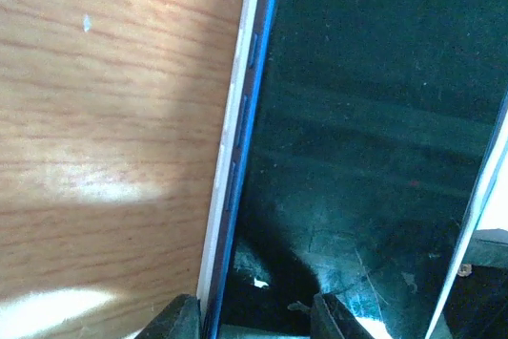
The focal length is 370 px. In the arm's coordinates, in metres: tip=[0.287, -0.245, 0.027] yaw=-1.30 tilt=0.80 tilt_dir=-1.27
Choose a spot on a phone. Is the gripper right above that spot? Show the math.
Phone: pixel (377, 98)
Spot straight below the gripper: (244, 309)
Offset right in the image ≈ 0.034 m
Offset up in the image ≈ 0.052 m
Image right, in the arm's axes = (cos(yaw), sin(yaw)) = (cos(-1.30), sin(-1.30)) = (0.267, -0.964)
Image up, in the arm's axes = (-sin(yaw), cos(yaw)) = (0.964, 0.267)
Move = offset right · image right + offset up · image up = 0.034 · (0.267, -0.964) + 0.052 · (0.964, 0.267) = (0.059, -0.019) m
Target = tip + move = (0.287, -0.245) + (0.059, -0.019) = (0.346, -0.264) m
Length of the move = √(0.059² + (-0.019)²) = 0.062 m
Lined up (within 0.02 m)? 0.062 ≥ 0.02, so no
